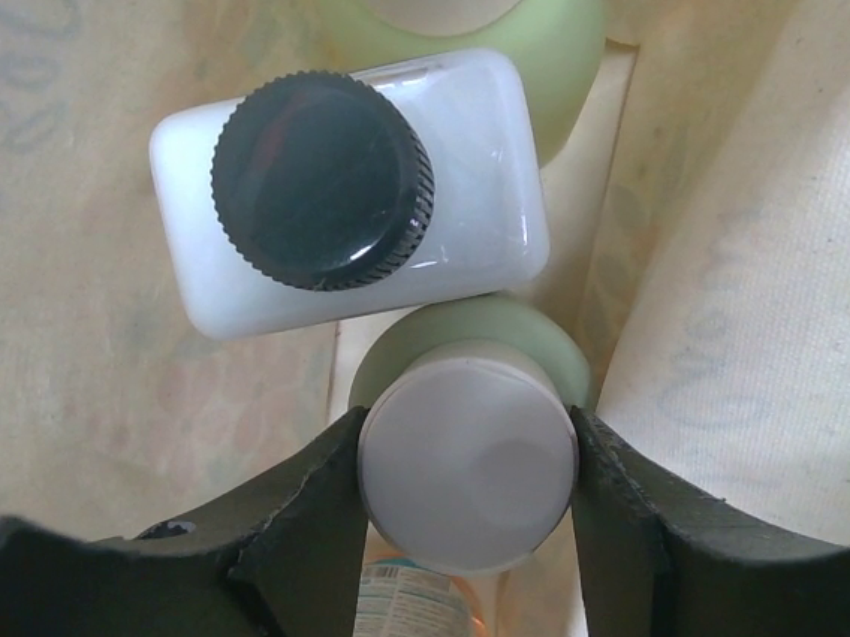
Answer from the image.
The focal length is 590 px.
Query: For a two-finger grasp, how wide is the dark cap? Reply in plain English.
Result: Around 1.4 inches, I'd say.
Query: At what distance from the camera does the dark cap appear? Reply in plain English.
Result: 3.7 inches or so.
